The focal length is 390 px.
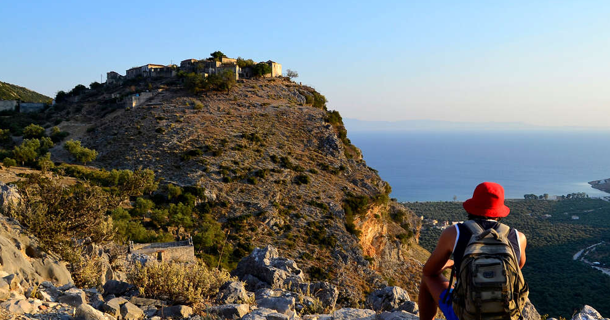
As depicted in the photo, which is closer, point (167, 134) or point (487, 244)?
point (487, 244)

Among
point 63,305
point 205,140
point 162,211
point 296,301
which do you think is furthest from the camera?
point 205,140

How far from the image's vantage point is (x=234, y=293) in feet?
20.0

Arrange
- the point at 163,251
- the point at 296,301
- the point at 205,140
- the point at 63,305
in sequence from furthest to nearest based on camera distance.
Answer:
1. the point at 205,140
2. the point at 163,251
3. the point at 296,301
4. the point at 63,305

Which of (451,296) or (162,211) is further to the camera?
(162,211)

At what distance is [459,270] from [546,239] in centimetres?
6077

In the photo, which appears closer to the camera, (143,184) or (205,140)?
(143,184)

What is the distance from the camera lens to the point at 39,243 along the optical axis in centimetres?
626

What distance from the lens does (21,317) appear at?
12.8 ft

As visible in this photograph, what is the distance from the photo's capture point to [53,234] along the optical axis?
21.9ft

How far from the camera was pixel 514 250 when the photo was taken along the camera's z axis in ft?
9.87

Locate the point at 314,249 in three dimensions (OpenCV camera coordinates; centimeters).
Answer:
(68, 618, 2656)

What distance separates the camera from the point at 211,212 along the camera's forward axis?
27620mm

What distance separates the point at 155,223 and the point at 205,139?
1462 centimetres

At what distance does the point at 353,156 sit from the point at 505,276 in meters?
39.9

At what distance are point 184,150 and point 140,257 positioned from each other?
1073 inches

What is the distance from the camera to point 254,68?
5523cm

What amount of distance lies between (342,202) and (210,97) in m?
23.2

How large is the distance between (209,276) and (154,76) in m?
56.6

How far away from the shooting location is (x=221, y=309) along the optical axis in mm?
5266

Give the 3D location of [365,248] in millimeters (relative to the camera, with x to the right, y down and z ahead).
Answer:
(4904, 7151, 30920)

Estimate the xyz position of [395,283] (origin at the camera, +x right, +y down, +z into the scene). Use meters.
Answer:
(6.90, 9.39, 28.88)

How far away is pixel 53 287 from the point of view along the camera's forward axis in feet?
16.4
